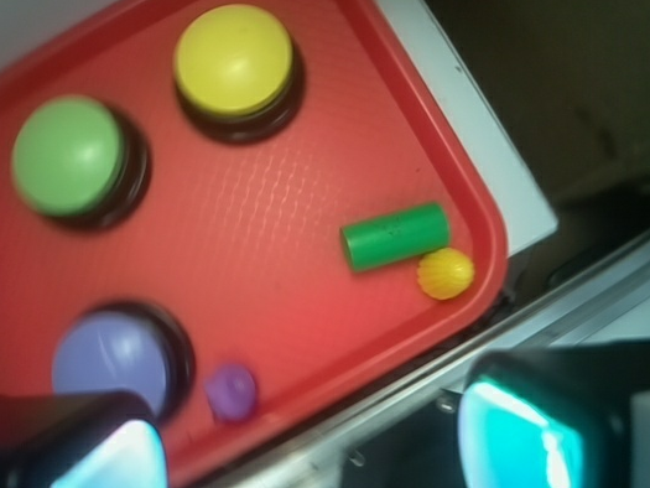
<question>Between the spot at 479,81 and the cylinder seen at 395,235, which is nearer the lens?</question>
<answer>The cylinder seen at 395,235 is closest.</answer>
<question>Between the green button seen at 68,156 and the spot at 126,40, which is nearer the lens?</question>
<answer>The green button seen at 68,156 is closest.</answer>
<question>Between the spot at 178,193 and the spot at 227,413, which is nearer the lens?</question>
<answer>The spot at 227,413 is closest.</answer>
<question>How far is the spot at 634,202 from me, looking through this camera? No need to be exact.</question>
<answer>Depth: 27 centimeters.</answer>
